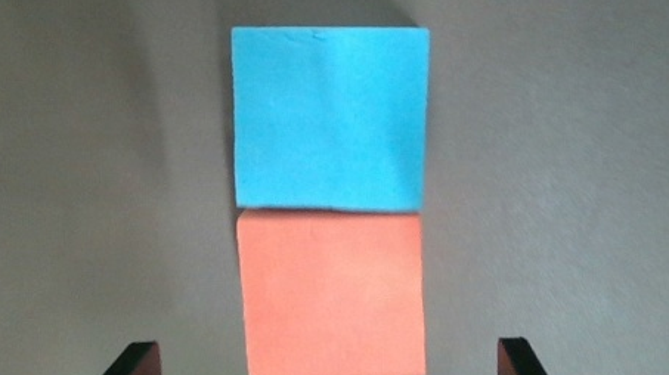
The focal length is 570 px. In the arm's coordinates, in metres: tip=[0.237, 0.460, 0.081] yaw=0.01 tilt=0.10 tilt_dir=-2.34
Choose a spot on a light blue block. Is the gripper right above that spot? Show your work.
Light blue block: at (330, 99)
Going straight down, the gripper lands at: (342, 295)
Error right in the picture ≈ -0.002 m
Error up in the picture ≈ 0.067 m
Picture right, in the arm's axes = (cos(yaw), sin(yaw)) = (cos(0.01), sin(0.01)) = (1.000, 0.010)
Picture up, in the arm's axes = (-sin(yaw), cos(yaw)) = (-0.010, 1.000)
Move = error right · picture right + error up · picture up = -0.002 · (1.000, 0.010) + 0.067 · (-0.010, 1.000) = (-0.003, 0.067) m
Target = tip + move = (0.237, 0.460) + (-0.003, 0.067) = (0.234, 0.527) m
Distance to move = √((-0.003)² + 0.067²) = 0.067 m
Lined up (within 0.02 m)? 0.067 ≥ 0.02, so no
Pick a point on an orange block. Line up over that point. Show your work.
Orange block: at (330, 279)
Going straight down, the gripper lands at: (342, 295)
Error right in the picture ≈ -0.004 m
Error up in the picture ≈ 0.005 m
Picture right, in the arm's axes = (cos(yaw), sin(yaw)) = (cos(0.01), sin(0.01)) = (1.000, 0.010)
Picture up, in the arm's axes = (-sin(yaw), cos(yaw)) = (-0.010, 1.000)
Move = error right · picture right + error up · picture up = -0.004 · (1.000, 0.010) + 0.005 · (-0.010, 1.000) = (-0.004, 0.005) m
Target = tip + move = (0.237, 0.460) + (-0.004, 0.005) = (0.233, 0.465) m
Distance to move = √((-0.004)² + 0.005²) = 0.006 m
Lined up to begin with (within 0.02 m)? 0.006 < 0.02, so yes
